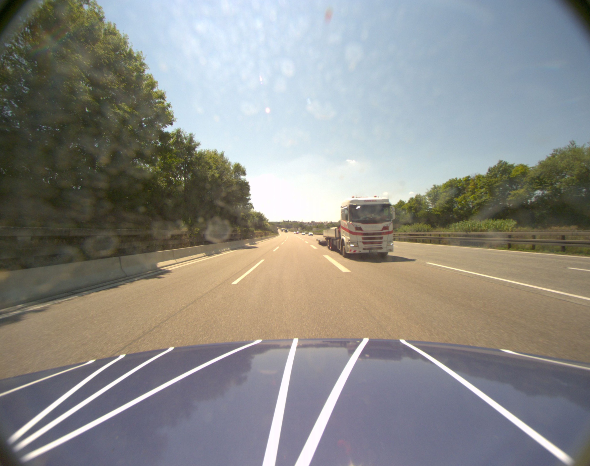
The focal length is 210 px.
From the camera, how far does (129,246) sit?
32.5 feet

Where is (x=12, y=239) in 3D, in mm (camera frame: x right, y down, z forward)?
(-8211, 107, 6006)

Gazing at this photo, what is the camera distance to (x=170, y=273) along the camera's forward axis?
30.6 ft

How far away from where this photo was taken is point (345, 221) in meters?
14.6

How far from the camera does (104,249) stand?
8.73m

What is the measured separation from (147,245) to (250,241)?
2057 cm

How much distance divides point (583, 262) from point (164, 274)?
59.2ft

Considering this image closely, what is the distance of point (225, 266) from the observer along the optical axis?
11.0 metres

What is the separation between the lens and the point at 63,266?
7165 millimetres

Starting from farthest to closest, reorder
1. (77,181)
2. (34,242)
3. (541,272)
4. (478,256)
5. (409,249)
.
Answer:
(409,249) → (478,256) → (77,181) → (541,272) → (34,242)

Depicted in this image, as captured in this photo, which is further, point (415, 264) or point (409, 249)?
point (409, 249)

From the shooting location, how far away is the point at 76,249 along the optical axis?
7383 millimetres

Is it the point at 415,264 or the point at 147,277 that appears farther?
the point at 415,264

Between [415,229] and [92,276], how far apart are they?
95.5ft

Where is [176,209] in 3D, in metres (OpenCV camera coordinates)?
(-9.82, -2.12, 16.98)

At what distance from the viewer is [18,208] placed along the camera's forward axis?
24.3ft

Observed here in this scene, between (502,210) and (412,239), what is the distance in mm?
33002

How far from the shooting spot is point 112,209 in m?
11.3

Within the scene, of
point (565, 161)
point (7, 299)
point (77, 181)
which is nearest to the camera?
point (7, 299)

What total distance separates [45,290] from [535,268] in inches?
638

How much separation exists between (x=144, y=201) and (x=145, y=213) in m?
0.91

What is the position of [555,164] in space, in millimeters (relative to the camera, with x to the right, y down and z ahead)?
(37355, -10166, 29818)

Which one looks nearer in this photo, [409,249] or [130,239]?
[130,239]
